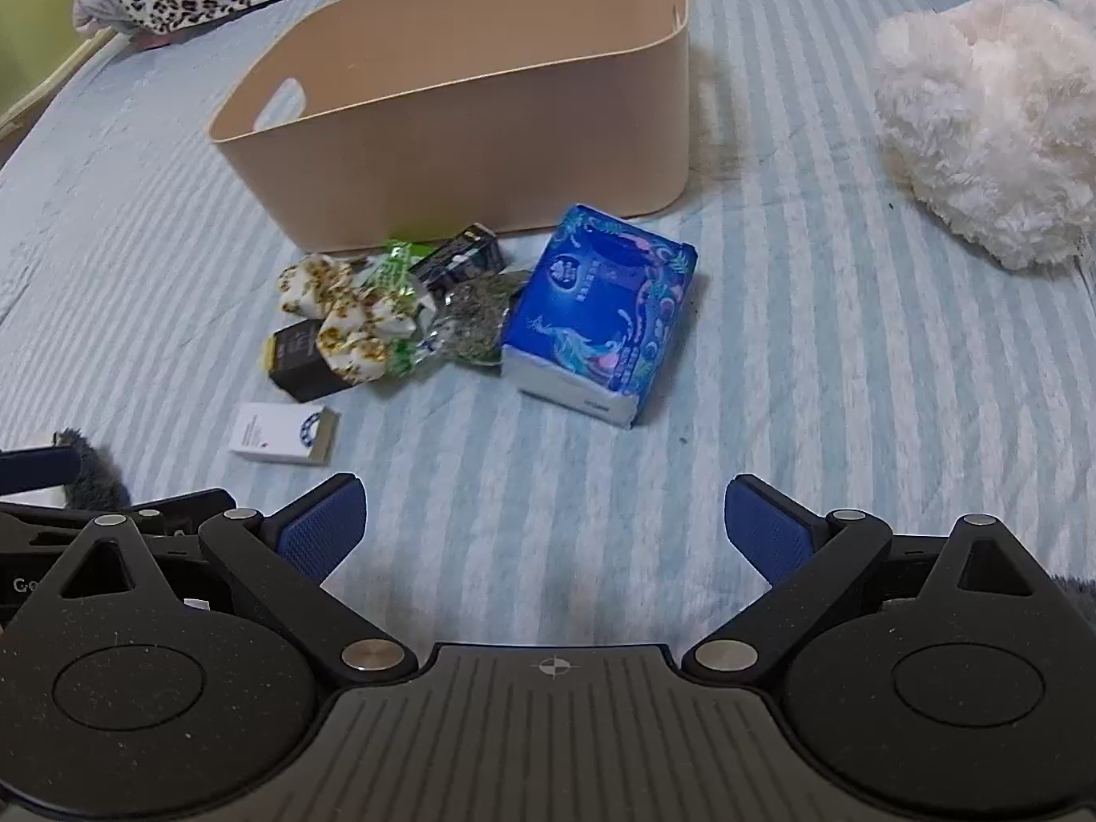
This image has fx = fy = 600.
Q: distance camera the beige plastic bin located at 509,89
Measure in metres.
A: About 0.265 m from the camera.
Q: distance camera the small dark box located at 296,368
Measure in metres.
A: About 0.300 m from the camera.
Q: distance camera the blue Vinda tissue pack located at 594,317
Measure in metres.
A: About 0.265 m from the camera.
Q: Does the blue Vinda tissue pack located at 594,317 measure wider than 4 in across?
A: No.
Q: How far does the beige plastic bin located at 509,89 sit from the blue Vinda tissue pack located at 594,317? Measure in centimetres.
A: Somewhere around 11.5 cm.
